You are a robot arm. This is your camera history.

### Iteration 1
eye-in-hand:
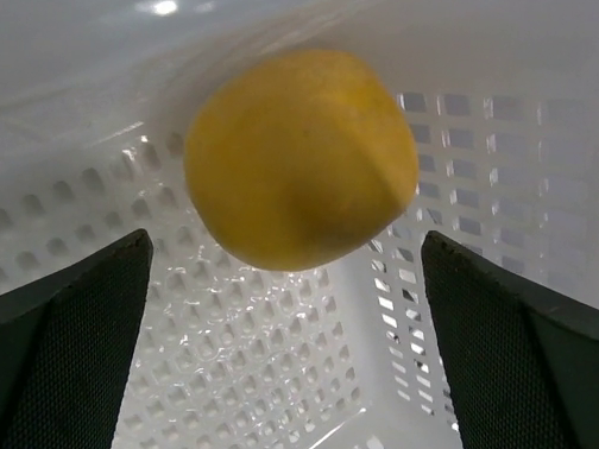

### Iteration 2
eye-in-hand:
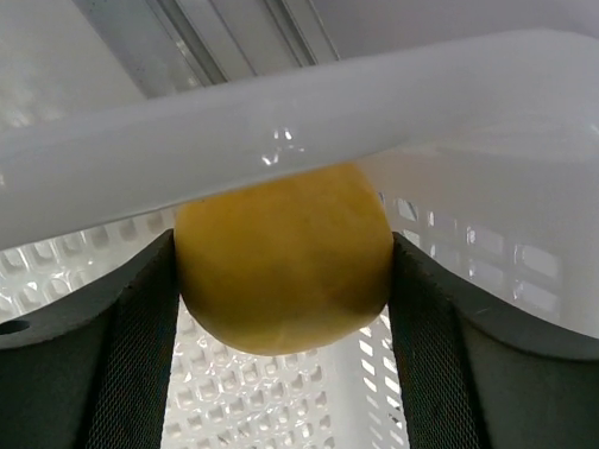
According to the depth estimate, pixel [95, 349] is 8.0 cm from the camera.
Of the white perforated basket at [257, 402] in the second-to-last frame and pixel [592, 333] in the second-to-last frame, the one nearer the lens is pixel [592, 333] in the second-to-last frame.
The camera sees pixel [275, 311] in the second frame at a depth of 12.4 cm.
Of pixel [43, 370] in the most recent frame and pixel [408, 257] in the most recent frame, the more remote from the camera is pixel [408, 257] in the most recent frame.
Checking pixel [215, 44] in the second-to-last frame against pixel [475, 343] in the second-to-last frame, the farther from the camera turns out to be pixel [215, 44] in the second-to-last frame.
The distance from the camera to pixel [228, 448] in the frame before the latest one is 24.0 cm.
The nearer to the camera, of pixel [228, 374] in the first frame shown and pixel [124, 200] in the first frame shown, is pixel [124, 200] in the first frame shown.
